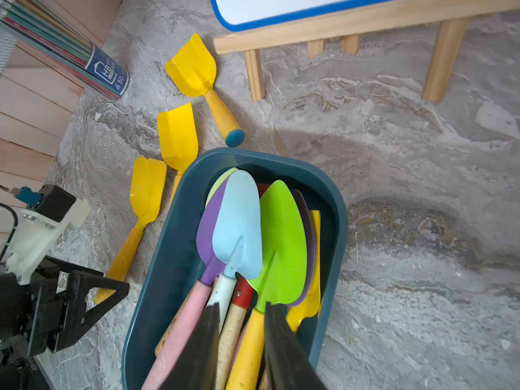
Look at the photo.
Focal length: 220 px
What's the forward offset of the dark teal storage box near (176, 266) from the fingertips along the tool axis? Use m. 0.120
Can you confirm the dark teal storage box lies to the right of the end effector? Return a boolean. False
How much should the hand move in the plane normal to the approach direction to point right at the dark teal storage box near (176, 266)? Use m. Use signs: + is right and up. (-0.075, -0.089)
